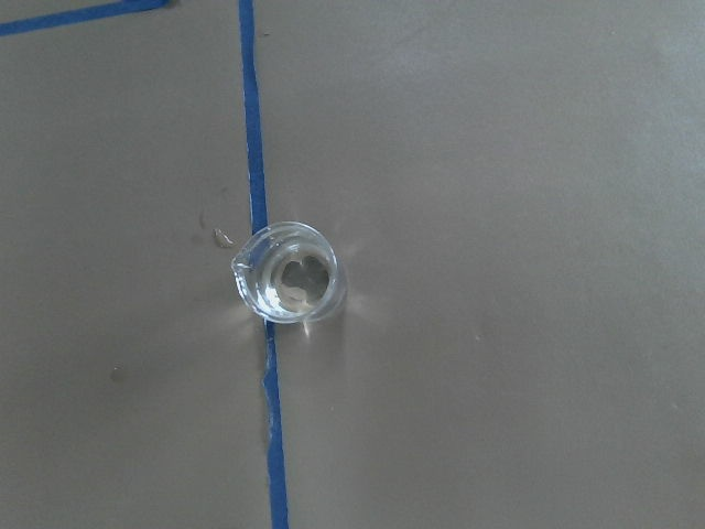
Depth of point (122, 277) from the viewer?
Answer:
about 32.1 centimetres
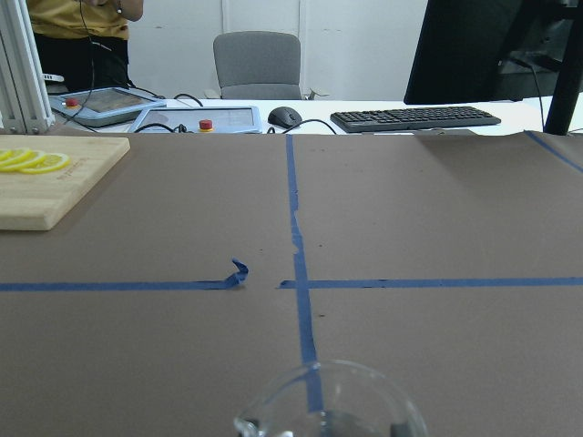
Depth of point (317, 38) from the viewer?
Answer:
about 239.9 centimetres
